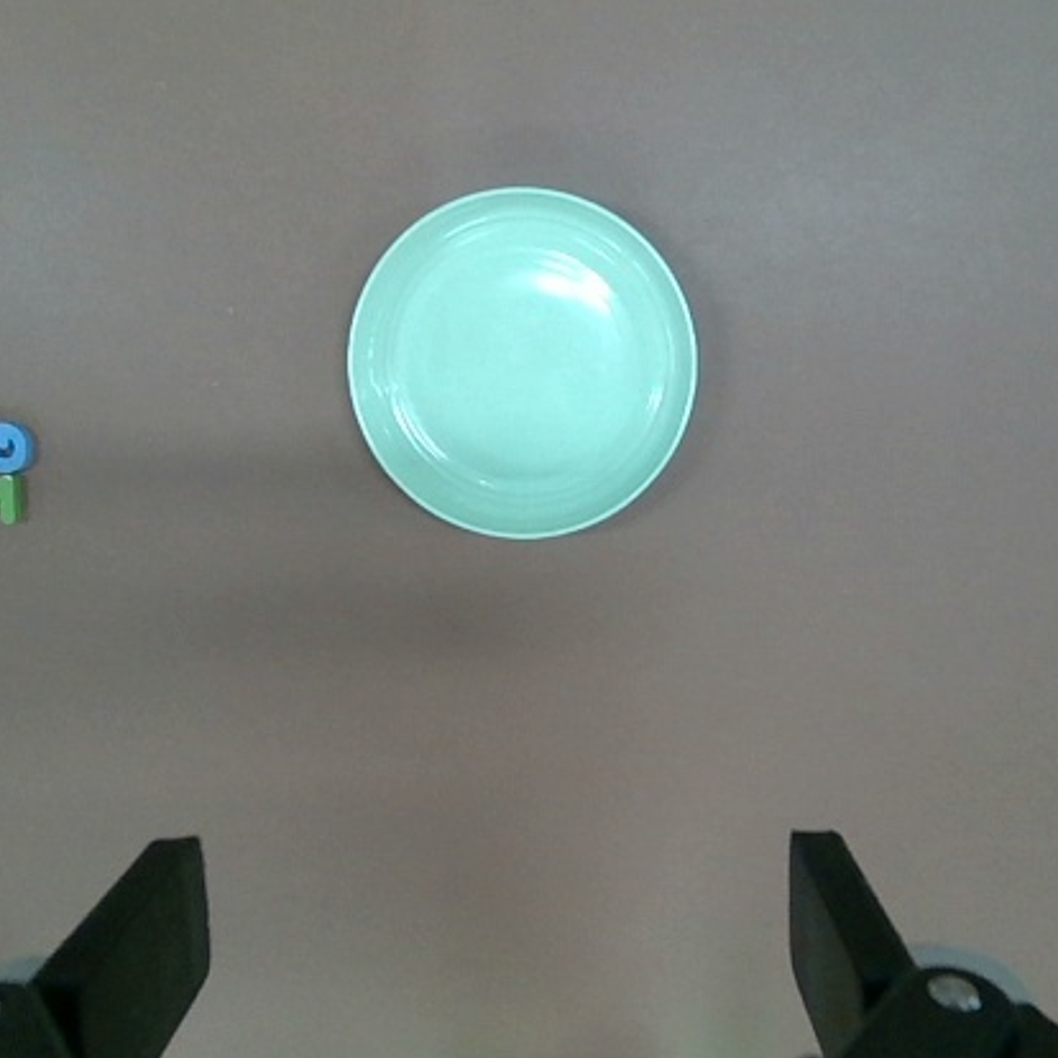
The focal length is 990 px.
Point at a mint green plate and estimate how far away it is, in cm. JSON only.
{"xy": [520, 348], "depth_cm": 58.1}
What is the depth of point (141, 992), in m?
0.12
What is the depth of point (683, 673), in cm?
61.4
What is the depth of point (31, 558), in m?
0.62
